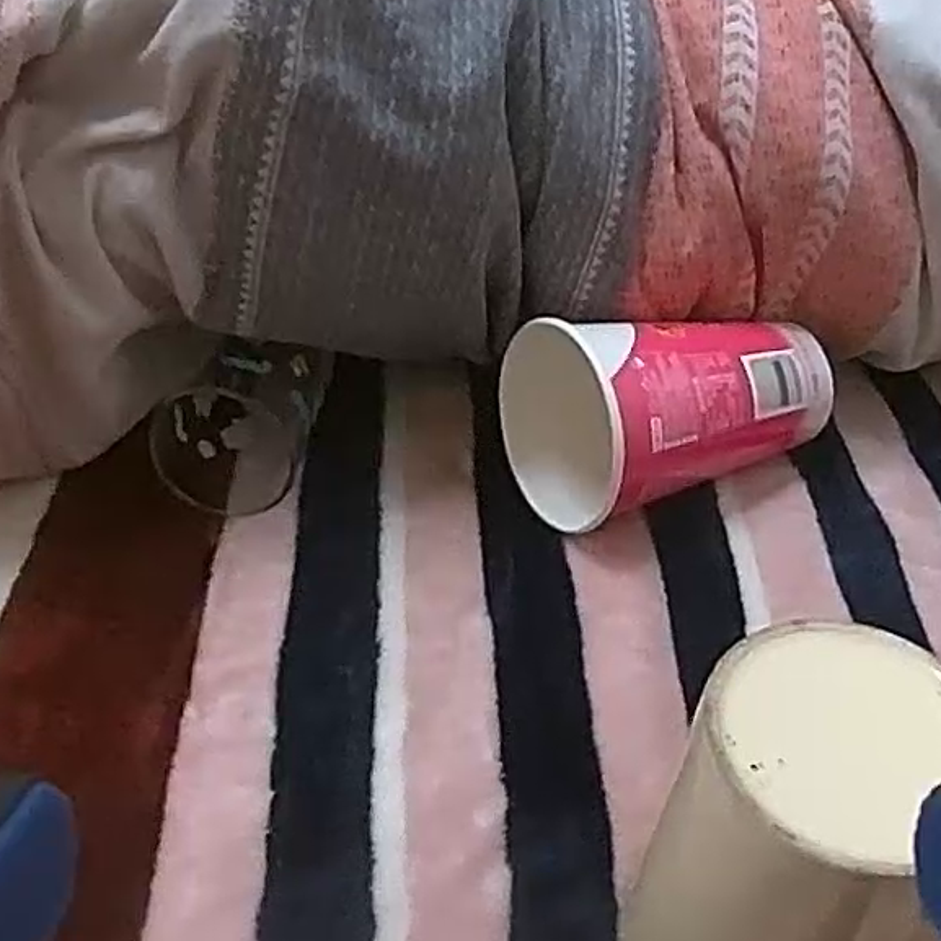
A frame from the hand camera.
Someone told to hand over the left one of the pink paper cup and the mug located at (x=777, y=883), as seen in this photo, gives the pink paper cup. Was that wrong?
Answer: No.
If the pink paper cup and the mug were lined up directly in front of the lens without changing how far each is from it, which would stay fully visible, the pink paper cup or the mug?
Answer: The mug.
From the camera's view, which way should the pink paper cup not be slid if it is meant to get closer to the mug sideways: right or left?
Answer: Left.
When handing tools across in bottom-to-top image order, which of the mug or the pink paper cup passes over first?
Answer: The mug.
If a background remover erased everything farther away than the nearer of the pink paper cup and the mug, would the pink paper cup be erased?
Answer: Yes.
